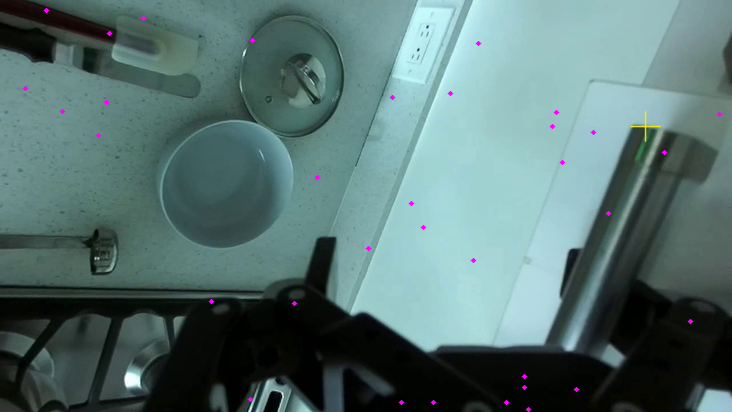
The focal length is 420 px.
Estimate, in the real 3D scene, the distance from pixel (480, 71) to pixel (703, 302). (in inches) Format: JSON {"estimate_in": 22.0}
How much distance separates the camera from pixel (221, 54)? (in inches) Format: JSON {"estimate_in": 21.2}
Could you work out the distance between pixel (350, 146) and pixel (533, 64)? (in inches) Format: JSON {"estimate_in": 12.3}
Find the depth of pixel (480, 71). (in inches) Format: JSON {"estimate_in": 24.5}
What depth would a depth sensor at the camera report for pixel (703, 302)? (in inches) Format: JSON {"estimate_in": 4.7}
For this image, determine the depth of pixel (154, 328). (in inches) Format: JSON {"estimate_in": 24.5}
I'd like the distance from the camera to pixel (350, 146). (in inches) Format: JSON {"estimate_in": 28.5}
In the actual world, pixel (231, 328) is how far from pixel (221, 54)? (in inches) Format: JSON {"estimate_in": 20.4}
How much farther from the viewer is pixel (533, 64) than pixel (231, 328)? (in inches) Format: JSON {"estimate_in": 18.4}
